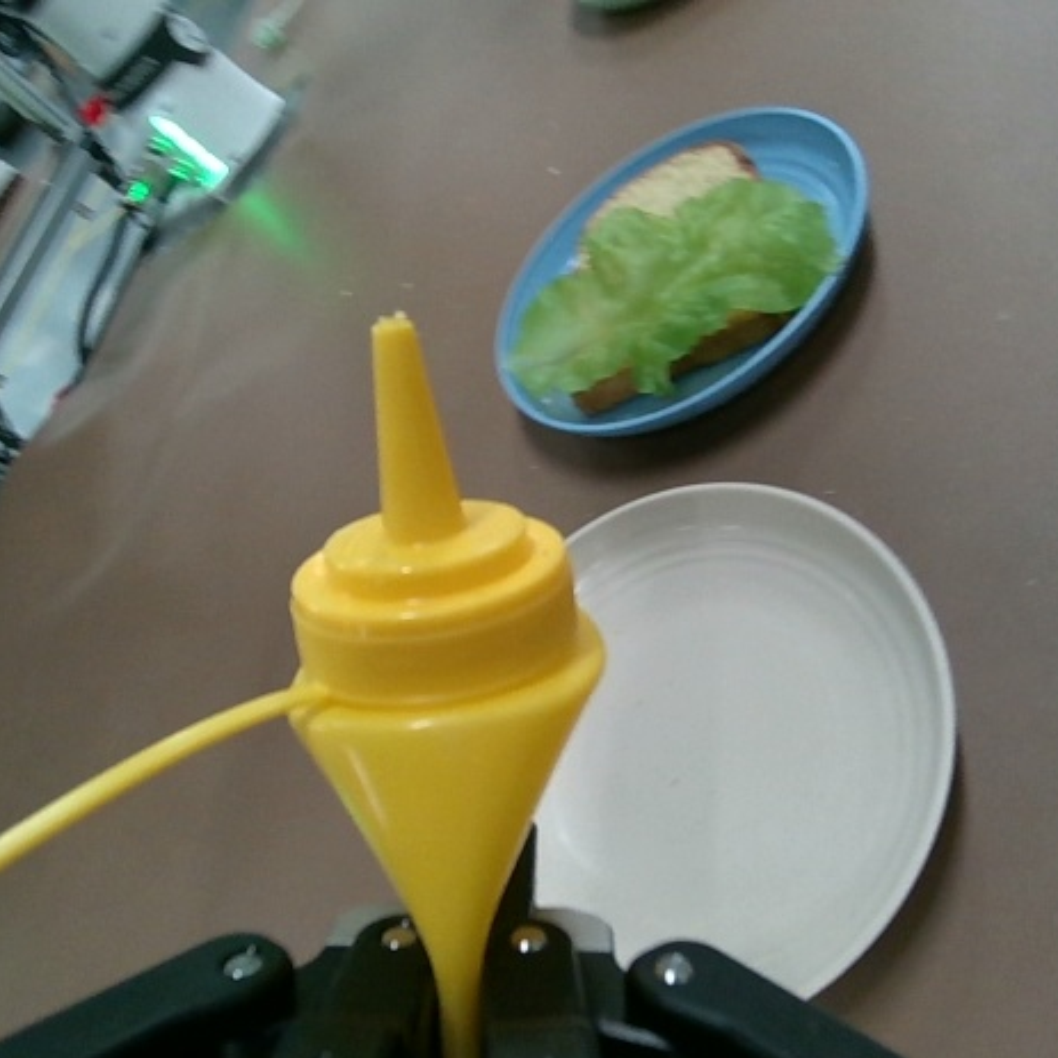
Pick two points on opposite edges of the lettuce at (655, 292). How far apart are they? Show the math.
Physical size ~ 15.7 cm
Edges: (519, 379), (804, 197)
Apparent size = sqrt((804 - 519)**2 + (379 - 197)**2) = 338 px
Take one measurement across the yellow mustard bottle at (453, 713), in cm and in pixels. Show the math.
Physical size ~ 3.6 cm
Edges: (302, 669), (563, 745)
Apparent size = sqrt((563 - 302)**2 + (745 - 669)**2) = 272 px
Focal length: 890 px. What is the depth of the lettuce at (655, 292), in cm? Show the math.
Depth = focal length * physical size / apparent size = 890 * 15.7 / 338 = 41.3 cm
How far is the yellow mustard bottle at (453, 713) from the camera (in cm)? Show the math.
Depth = focal length * physical size / apparent size = 890 * 3.6 / 272 = 11.8 cm
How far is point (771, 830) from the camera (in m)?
0.290
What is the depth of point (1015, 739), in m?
0.266
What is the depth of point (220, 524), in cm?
61.2
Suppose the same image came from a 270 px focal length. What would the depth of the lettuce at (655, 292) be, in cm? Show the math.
Depth = focal length * physical size / apparent size = 270 * 15.7 / 338 = 12.5 cm
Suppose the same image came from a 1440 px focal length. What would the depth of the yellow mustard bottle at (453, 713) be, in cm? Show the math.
Depth = focal length * physical size / apparent size = 1440 * 3.6 / 272 = 19.1 cm
